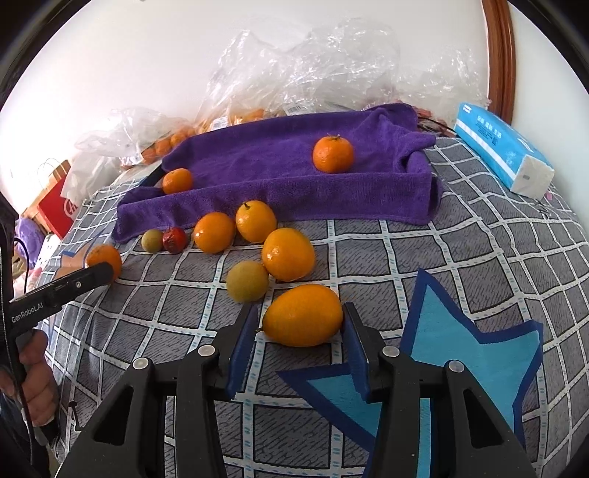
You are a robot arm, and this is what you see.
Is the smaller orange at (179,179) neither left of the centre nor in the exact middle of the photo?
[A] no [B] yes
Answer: A
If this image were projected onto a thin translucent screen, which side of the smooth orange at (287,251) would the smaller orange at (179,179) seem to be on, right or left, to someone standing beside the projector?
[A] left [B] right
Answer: A
